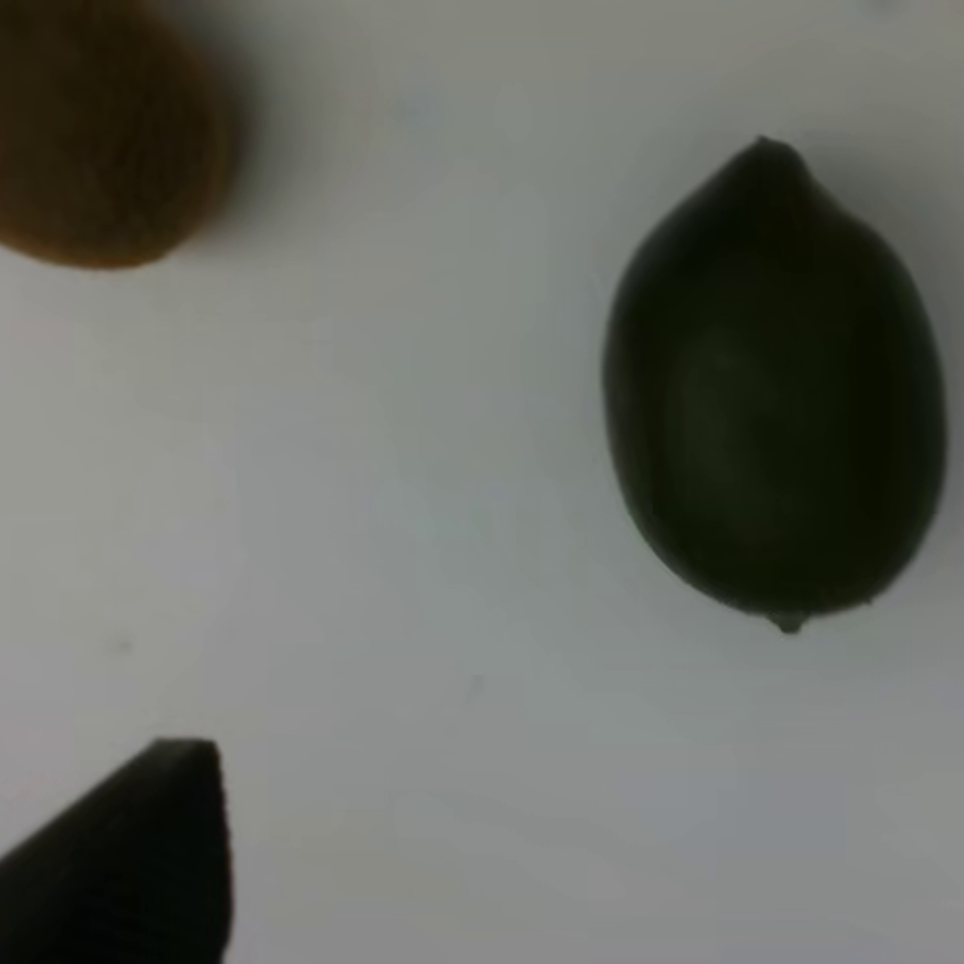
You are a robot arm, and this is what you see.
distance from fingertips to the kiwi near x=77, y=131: 163 millimetres
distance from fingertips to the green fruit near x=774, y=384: 94 millimetres
